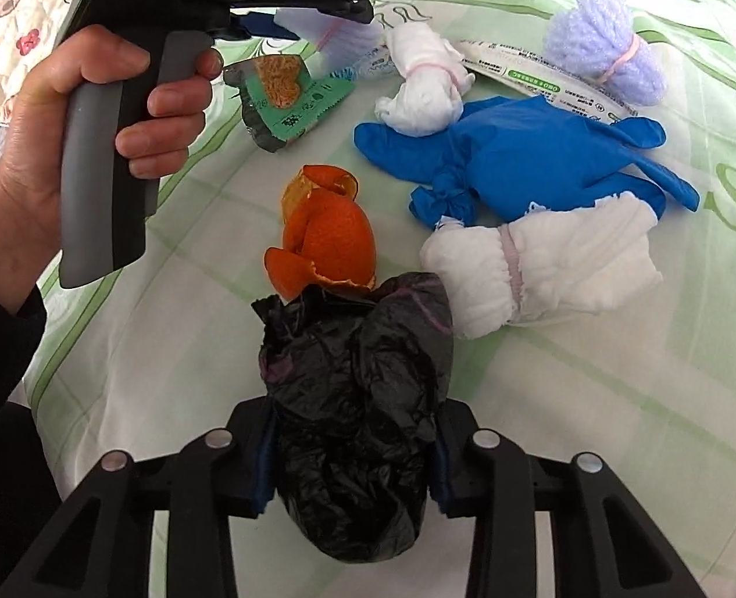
Now determine: the blue glove at pixel x=526, y=152 or the black bag wad at pixel x=357, y=415, which is farther from the camera?
Answer:
the blue glove
Now determine: point x=603, y=469 or the bed at pixel x=613, y=426, which is farther from the camera?
Answer:
the bed at pixel x=613, y=426
Now determine: point x=523, y=238 or point x=402, y=36, which is farther from the camera?
Answer:
point x=402, y=36
How far is point x=639, y=418 from me, looking through this camera in cm? A rough figure will do.
Answer:
roughly 10 cm
Judge whether point x=280, y=434 lies more than 4 cm away from the camera. Return a boolean.
Answer:
true
is point x=449, y=565 further away than 20 cm from cam
Return a boolean.
Answer:
false
Report the depth value at point x=308, y=528. Give it in cm. A rough figure will do.
Answer:
roughly 9 cm
Give the 3D distance separating the bed at pixel x=613, y=426 and the black bag wad at pixel x=357, y=415. Give it in cm. A rough figure will do.
Answer:
roughly 9 cm
